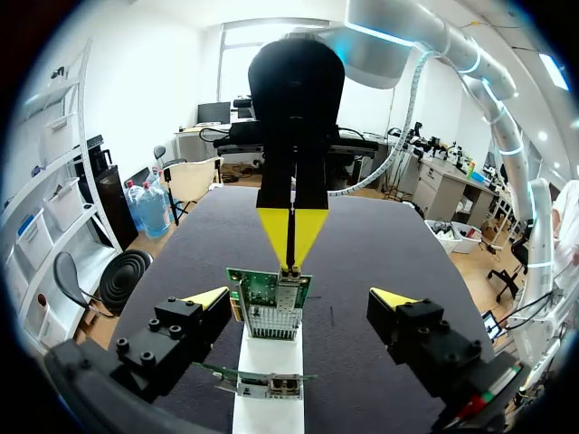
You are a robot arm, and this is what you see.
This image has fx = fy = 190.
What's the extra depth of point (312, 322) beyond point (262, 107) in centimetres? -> Around 11.5 centimetres deeper.
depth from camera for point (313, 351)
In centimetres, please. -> Approximately 21.0 centimetres.
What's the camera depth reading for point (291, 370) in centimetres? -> Depth: 18.0 centimetres.
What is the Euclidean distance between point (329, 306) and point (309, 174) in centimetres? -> Around 21.7 centimetres, point to point.
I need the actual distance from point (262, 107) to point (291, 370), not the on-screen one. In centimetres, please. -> ~28.0 centimetres
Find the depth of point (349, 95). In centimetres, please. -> 227.2 centimetres or so.
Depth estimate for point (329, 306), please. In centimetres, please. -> Point (329, 306) sits about 27.4 centimetres away.
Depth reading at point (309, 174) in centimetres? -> Maybe 14.4 centimetres.
